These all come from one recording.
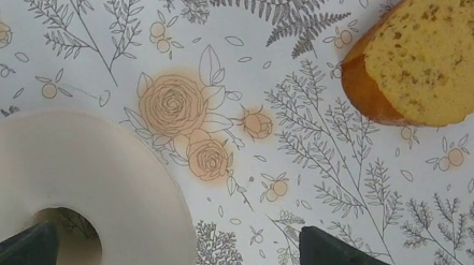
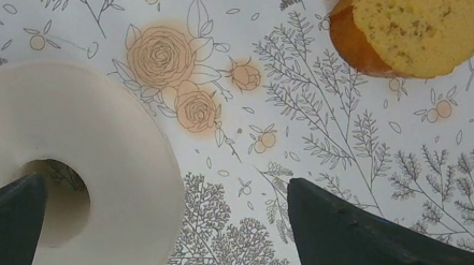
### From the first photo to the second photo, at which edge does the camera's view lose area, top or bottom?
Top.

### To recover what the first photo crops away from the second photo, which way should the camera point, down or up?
Down.

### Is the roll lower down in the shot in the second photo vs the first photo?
No.

